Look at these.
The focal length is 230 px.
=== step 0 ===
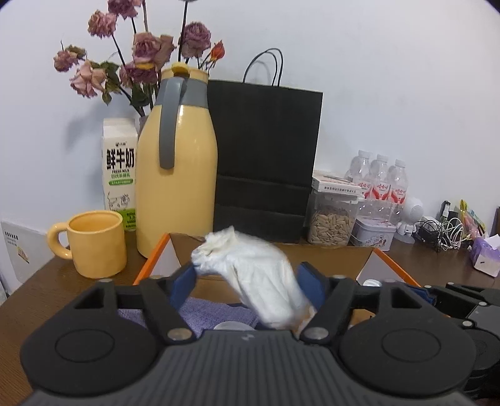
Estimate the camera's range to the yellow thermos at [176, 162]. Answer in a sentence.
The image puts the yellow thermos at [176, 162] at a depth of 31.4 centimeters.

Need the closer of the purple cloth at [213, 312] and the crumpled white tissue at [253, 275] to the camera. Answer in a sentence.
Of the purple cloth at [213, 312] and the crumpled white tissue at [253, 275], the one in front from the camera's view is the crumpled white tissue.

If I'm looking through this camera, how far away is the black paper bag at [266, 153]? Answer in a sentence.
The black paper bag at [266, 153] sits 46.2 centimeters from the camera.

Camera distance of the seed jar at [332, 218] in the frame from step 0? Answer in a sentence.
The seed jar at [332, 218] in the frame from step 0 appears at a camera distance of 48.2 centimeters.

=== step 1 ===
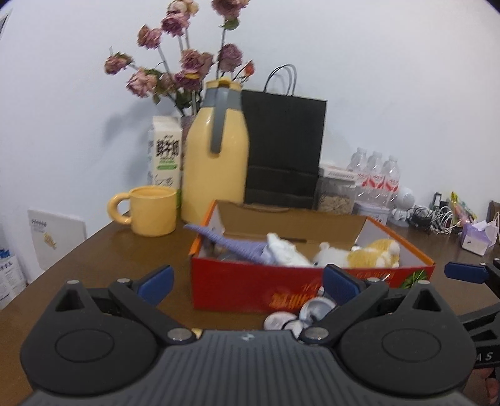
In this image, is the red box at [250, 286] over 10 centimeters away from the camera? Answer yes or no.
Yes

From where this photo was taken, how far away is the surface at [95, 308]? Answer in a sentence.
Along the camera's viewing axis, the surface at [95, 308] is 6.5 centimeters out.

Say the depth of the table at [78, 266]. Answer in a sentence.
The distance between the camera and the table at [78, 266] comes out to 27.4 centimeters.

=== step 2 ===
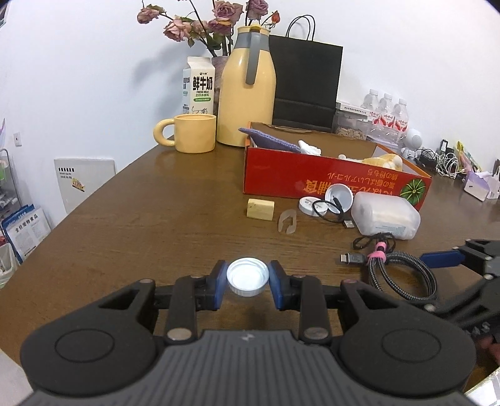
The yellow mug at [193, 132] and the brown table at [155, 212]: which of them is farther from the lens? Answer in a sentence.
Looking at the yellow mug at [193, 132] and the brown table at [155, 212], the one further back is the yellow mug.

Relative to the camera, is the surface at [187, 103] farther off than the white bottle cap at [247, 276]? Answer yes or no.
Yes

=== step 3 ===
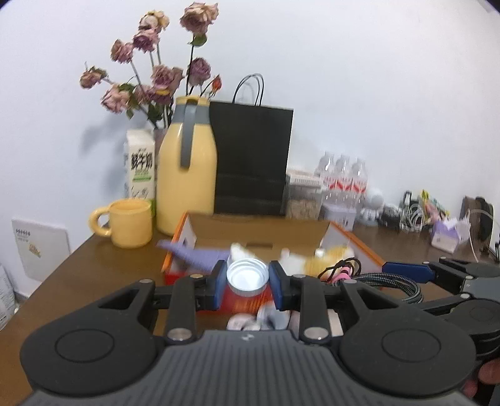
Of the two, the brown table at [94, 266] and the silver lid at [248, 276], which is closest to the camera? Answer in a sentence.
Comparing the brown table at [94, 266] and the silver lid at [248, 276], the smaller distance from the camera belongs to the silver lid.

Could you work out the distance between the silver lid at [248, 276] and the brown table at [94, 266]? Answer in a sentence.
The real-world distance between the silver lid at [248, 276] and the brown table at [94, 266] is approximately 34.6 centimeters.

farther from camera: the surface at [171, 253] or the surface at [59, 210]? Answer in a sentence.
Of the two, the surface at [171, 253] and the surface at [59, 210], the farther is the surface at [59, 210].

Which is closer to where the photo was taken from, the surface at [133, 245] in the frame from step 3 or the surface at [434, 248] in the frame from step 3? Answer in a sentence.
Comparing the surface at [133, 245] in the frame from step 3 and the surface at [434, 248] in the frame from step 3, the smaller distance from the camera belongs to the surface at [133, 245] in the frame from step 3.

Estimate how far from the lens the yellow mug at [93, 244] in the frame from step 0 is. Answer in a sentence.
Seen from the camera, the yellow mug at [93, 244] in the frame from step 0 lies at a depth of 27.0 centimeters.

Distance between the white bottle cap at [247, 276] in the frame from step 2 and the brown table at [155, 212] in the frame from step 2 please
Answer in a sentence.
The segment joining the white bottle cap at [247, 276] in the frame from step 2 and the brown table at [155, 212] in the frame from step 2 has a length of 18.1 centimeters.

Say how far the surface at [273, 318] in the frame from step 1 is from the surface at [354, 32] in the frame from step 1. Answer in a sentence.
The 3D distance between the surface at [273, 318] in the frame from step 1 and the surface at [354, 32] in the frame from step 1 comes to 86.5 centimeters.

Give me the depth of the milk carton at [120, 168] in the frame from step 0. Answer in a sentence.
Seen from the camera, the milk carton at [120, 168] in the frame from step 0 lies at a depth of 40.3 centimeters.

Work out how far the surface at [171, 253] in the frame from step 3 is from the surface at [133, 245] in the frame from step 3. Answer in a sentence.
The surface at [171, 253] in the frame from step 3 and the surface at [133, 245] in the frame from step 3 are 19.2 centimeters apart.

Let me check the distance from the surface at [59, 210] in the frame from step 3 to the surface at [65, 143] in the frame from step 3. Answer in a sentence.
The distance separating the surface at [59, 210] in the frame from step 3 and the surface at [65, 143] in the frame from step 3 is roughly 27.5 centimeters.

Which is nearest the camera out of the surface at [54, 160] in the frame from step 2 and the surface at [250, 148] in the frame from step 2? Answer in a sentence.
Of the surface at [54, 160] in the frame from step 2 and the surface at [250, 148] in the frame from step 2, the lower depth value goes to the surface at [250, 148] in the frame from step 2.

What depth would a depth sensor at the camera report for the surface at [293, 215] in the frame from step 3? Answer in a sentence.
The distance between the camera and the surface at [293, 215] in the frame from step 3 comes out to 66.4 centimeters.

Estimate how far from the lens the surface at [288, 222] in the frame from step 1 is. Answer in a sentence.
The depth of the surface at [288, 222] in the frame from step 1 is 45.6 centimeters.

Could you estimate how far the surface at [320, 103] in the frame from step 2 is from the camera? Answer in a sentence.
The image puts the surface at [320, 103] in the frame from step 2 at a depth of 61.8 centimeters.

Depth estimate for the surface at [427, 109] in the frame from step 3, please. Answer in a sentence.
The surface at [427, 109] in the frame from step 3 appears at a camera distance of 71.4 centimeters.

